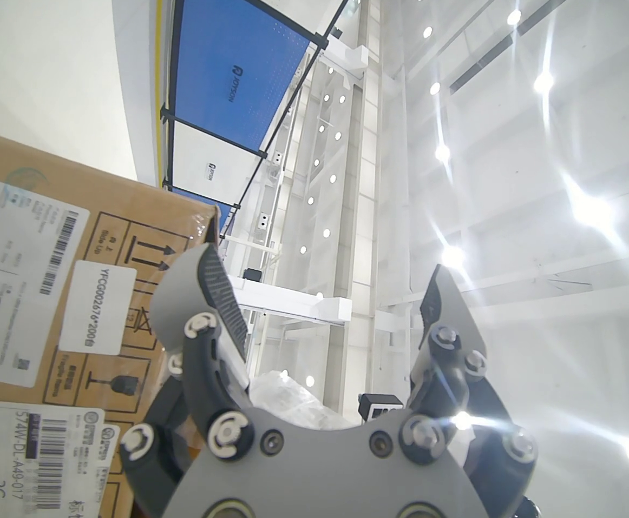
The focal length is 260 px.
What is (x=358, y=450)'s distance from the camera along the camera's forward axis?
0.181 feet

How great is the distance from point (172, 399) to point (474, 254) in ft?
16.63

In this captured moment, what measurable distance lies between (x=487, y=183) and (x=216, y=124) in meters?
4.29

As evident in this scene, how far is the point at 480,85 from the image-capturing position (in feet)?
14.89

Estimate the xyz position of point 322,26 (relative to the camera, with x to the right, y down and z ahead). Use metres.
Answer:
(0.054, -1.714, 1.839)

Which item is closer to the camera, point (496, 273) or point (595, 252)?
point (595, 252)

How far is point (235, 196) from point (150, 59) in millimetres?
2067

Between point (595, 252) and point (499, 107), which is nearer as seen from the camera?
point (595, 252)

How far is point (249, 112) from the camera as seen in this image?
2.58 metres

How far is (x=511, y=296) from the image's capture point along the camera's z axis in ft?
12.40

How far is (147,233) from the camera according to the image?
0.14 metres

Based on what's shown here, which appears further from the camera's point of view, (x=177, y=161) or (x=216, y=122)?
(x=177, y=161)

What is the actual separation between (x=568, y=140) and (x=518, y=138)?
741mm

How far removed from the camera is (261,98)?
7.956ft

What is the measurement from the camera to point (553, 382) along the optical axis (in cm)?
307.2

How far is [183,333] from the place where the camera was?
8.8cm

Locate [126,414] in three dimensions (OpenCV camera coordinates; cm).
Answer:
(-9.3, 7.7, 12.5)

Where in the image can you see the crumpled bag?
(292, 403)
